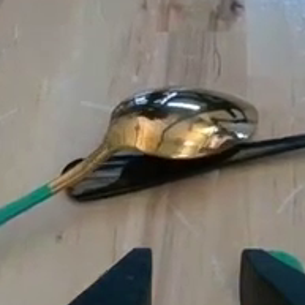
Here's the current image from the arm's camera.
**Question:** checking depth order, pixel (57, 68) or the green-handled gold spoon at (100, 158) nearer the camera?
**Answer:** The green-handled gold spoon at (100, 158).

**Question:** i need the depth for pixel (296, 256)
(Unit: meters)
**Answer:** 0.171 meters.

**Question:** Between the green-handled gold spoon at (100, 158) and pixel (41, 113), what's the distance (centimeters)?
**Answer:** 5.0 centimeters.

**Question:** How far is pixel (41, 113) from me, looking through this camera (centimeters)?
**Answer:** 22.4 centimeters.

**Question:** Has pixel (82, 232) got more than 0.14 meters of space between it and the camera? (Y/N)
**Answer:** Y.

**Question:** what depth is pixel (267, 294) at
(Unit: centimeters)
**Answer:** 8.4 centimeters.

